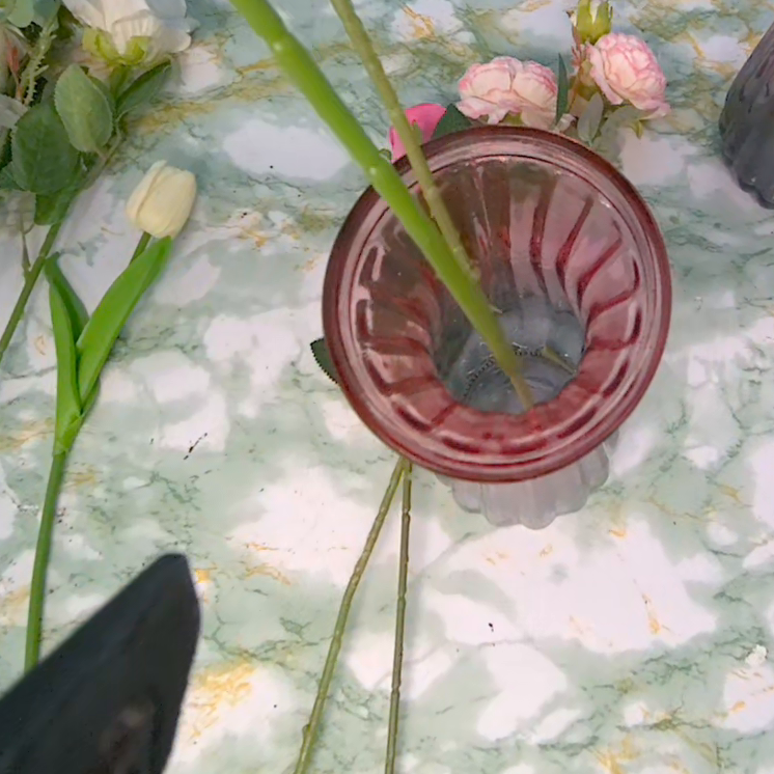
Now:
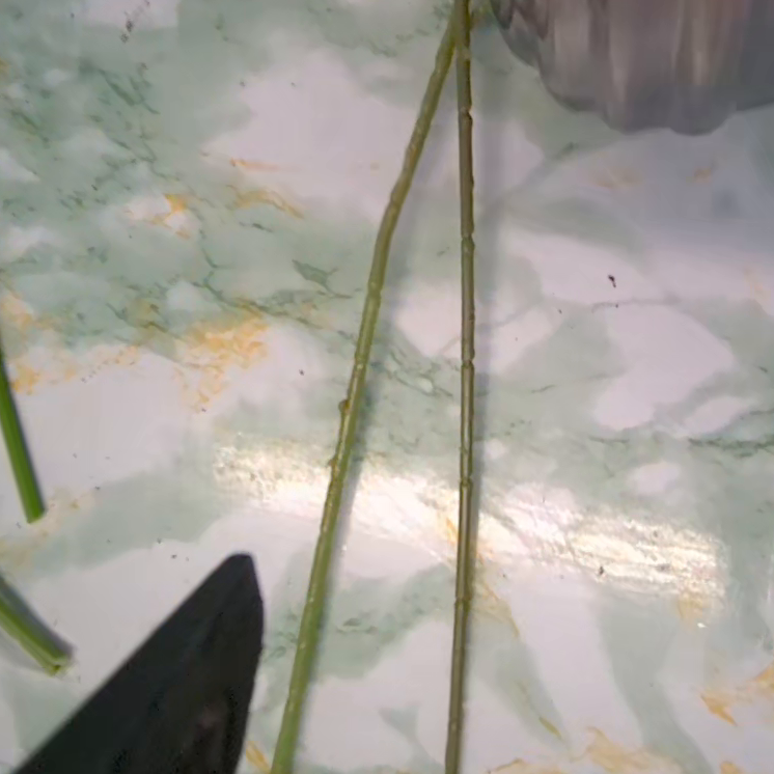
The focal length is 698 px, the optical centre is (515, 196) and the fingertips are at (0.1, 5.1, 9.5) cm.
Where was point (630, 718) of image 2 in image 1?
out of view
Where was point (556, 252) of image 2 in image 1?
[456, 607]
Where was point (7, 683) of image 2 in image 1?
out of view
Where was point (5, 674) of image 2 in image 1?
out of view
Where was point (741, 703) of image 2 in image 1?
out of view
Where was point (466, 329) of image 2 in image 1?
[396, 665]
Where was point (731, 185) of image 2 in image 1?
[562, 559]
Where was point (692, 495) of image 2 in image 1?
out of view
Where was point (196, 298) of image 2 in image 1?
[204, 649]
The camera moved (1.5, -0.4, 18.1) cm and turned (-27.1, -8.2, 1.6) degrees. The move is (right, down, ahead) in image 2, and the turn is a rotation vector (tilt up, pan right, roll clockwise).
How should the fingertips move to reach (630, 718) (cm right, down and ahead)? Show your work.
Same point in image 1: out of view, so can't triangulate
Estimated depth ≈ 21.4 cm
Right of the camera ≈ 3.5 cm
Down from the camera ≈ 15.0 cm
Offset = (right, down, depth) - fingertips = (3.5, 15.0, 21.4) - (0.1, 5.1, 9.5) = (3.4, 9.9, 11.9) cm
Is that point where the fingertips would close? no
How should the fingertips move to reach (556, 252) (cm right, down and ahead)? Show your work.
Same point in image 1: (456, 607)
Lens distortion: small, but non-square pixels can throw off triangulation
Estimated depth ≈ 22.0 cm
Right of the camera ≈ 1.3 cm
Down from the camera ≈ 1.6 cm
Offset = (right, down, depth) - fingertips = (1.3, 1.6, 22.0) - (0.1, 5.1, 9.5) = (1.2, -3.5, 12.5) cm
Is that point where the fingertips would close? no
